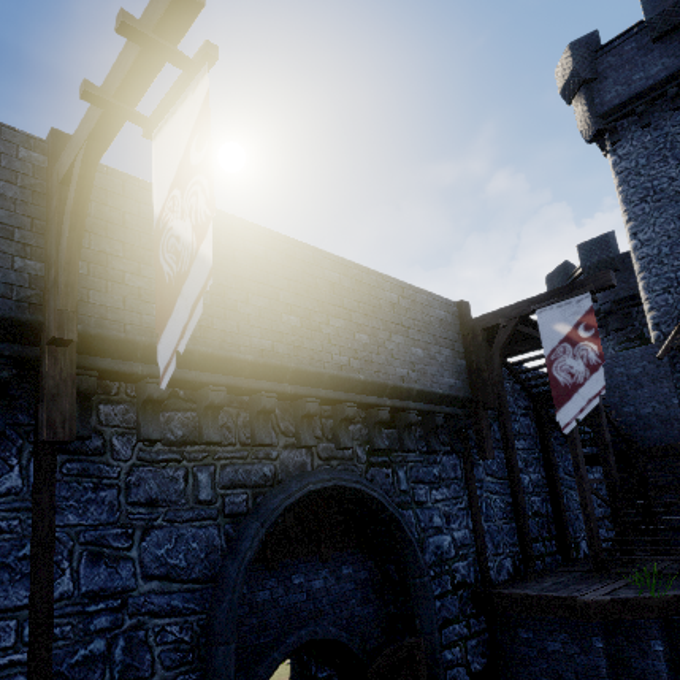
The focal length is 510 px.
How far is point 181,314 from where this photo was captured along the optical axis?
4436 mm

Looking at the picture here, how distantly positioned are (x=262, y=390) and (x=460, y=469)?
647 centimetres

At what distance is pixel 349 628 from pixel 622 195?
1961 centimetres

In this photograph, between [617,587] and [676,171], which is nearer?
[617,587]

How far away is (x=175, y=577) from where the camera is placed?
6406 millimetres

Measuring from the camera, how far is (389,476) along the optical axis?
1041 cm

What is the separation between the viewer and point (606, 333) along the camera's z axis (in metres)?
26.1

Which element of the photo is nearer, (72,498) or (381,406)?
(72,498)

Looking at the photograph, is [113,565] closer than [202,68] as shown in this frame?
No

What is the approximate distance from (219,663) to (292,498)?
8.72 ft

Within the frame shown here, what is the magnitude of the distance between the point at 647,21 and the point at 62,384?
24.5 m

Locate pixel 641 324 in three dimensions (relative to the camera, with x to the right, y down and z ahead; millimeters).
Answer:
(13328, -470, 24917)

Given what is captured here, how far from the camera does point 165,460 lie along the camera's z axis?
6.87m

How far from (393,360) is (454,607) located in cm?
551

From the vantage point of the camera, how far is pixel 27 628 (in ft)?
16.2

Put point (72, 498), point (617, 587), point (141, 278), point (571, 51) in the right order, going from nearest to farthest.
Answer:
point (72, 498), point (141, 278), point (617, 587), point (571, 51)

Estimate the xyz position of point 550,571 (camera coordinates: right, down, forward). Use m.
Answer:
(5.57, 6.25, 13.64)

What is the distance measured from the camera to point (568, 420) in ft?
36.3

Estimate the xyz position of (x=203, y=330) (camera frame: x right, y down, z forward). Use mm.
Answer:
(-2064, -115, 7483)

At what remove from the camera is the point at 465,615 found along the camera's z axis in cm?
1091

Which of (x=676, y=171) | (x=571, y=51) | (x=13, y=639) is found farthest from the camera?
(x=571, y=51)

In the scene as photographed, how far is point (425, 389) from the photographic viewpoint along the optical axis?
11296mm

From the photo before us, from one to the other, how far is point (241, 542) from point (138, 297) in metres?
3.87
